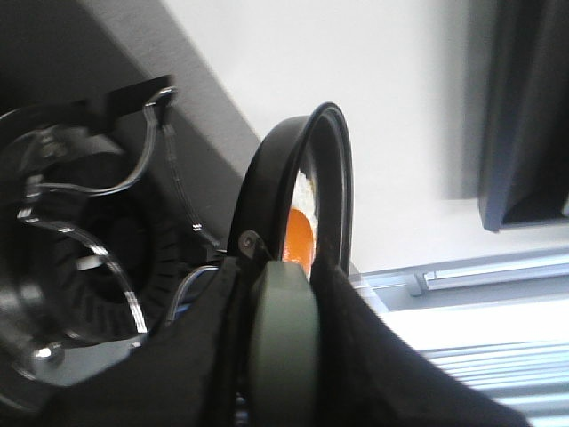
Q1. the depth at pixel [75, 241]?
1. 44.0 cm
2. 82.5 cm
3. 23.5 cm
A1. 3

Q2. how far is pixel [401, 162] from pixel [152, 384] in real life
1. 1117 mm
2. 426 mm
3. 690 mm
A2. 3

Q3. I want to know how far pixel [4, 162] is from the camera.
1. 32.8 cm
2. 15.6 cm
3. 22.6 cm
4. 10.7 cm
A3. 3

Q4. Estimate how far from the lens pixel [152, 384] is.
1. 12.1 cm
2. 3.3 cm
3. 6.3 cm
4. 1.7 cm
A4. 3

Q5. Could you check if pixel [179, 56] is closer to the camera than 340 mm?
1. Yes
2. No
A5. 2

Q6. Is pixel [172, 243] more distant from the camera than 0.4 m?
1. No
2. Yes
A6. 1

